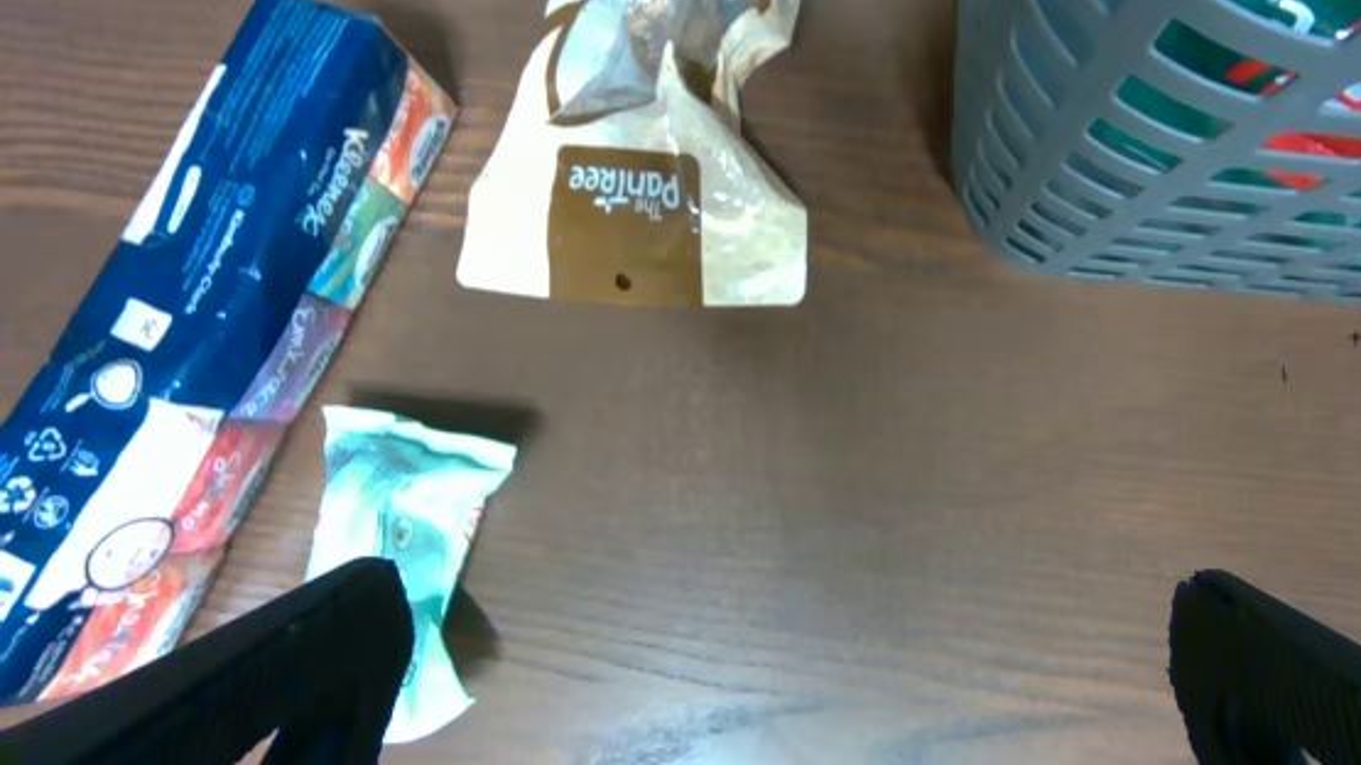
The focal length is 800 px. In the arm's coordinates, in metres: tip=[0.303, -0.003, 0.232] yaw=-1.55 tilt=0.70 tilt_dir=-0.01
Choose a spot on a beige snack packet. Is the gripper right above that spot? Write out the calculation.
Beige snack packet: pixel (643, 175)
Where the gripper would land: (771, 545)
Gap right in the picture ~ -0.055 m
Gap up in the picture ~ 0.146 m
Picture right, in the arm's axes = (cos(yaw), sin(yaw)) = (cos(-1.55), sin(-1.55)) = (0.021, -1.000)
Picture up, in the arm's axes = (-sin(yaw), cos(yaw)) = (1.000, 0.021)
Move = gap right * picture right + gap up * picture up = -0.055 * (0.021, -1.000) + 0.146 * (1.000, 0.021) = (0.145, 0.058) m
Target = tip + move = (0.303, -0.003) + (0.145, 0.058) = (0.448, 0.055) m
Distance to move = sqrt(0.145**2 + 0.058**2) = 0.156 m
Lined up (within 0.02 m)? 0.156 >= 0.02, so no
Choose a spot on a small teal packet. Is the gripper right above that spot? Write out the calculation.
Small teal packet: pixel (403, 506)
Where the gripper would land: (771, 545)
Gap right in the picture ~ -0.136 m
Gap up in the picture ~ 0.013 m
Picture right, in the arm's axes = (cos(yaw), sin(yaw)) = (cos(-1.55), sin(-1.55)) = (0.021, -1.000)
Picture up, in the arm's axes = (-sin(yaw), cos(yaw)) = (1.000, 0.021)
Move = gap right * picture right + gap up * picture up = -0.136 * (0.021, -1.000) + 0.013 * (1.000, 0.021) = (0.010, 0.136) m
Target = tip + move = (0.303, -0.003) + (0.010, 0.136) = (0.313, 0.133) m
Distance to move = sqrt(0.010**2 + 0.136**2) = 0.136 m
Lined up (within 0.02 m)? 0.136 >= 0.02, so no
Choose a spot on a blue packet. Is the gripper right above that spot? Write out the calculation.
Blue packet: pixel (212, 302)
Where the gripper would land: (771, 545)
Gap right in the picture ~ -0.201 m
Gap up in the picture ~ 0.082 m
Picture right, in the arm's axes = (cos(yaw), sin(yaw)) = (cos(-1.55), sin(-1.55)) = (0.021, -1.000)
Picture up, in the arm's axes = (-sin(yaw), cos(yaw)) = (1.000, 0.021)
Move = gap right * picture right + gap up * picture up = -0.201 * (0.021, -1.000) + 0.082 * (1.000, 0.021) = (0.078, 0.203) m
Target = tip + move = (0.303, -0.003) + (0.078, 0.203) = (0.381, 0.200) m
Distance to move = sqrt(0.078**2 + 0.203**2) = 0.217 m
Lined up (within 0.02 m)? 0.217 >= 0.02, so no
